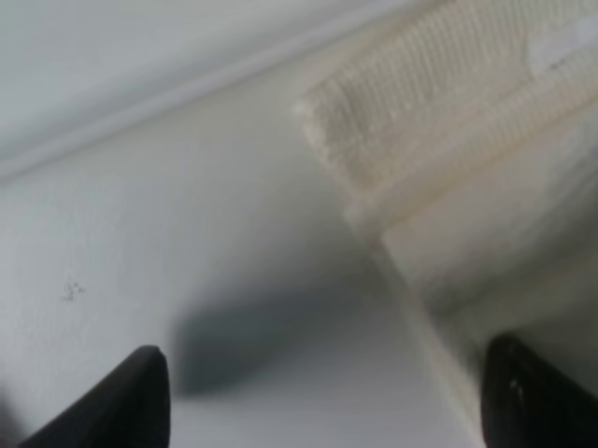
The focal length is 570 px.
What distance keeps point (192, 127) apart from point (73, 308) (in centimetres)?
4.5

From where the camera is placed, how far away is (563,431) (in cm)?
8.1

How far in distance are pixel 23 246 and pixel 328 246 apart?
0.060 m

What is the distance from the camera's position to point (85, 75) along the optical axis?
0.105m

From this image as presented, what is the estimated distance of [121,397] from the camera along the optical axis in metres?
0.086

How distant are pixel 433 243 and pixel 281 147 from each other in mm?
35

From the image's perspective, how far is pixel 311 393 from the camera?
4.82 inches

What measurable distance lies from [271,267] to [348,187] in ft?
0.074

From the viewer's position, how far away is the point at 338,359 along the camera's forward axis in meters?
0.120

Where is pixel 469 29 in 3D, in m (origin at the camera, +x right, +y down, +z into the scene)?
(0.030, -0.034, 0.101)

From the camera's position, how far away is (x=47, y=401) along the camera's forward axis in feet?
0.406

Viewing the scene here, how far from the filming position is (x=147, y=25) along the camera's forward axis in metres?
0.102

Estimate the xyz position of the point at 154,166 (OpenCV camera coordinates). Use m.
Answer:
(-0.028, -0.011, 0.110)

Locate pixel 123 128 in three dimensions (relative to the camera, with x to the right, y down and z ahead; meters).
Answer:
(-0.033, -0.018, 0.108)

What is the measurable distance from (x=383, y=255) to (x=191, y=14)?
58mm

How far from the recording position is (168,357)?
0.394 feet

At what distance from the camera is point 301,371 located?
121 millimetres

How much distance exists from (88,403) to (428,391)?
70 millimetres
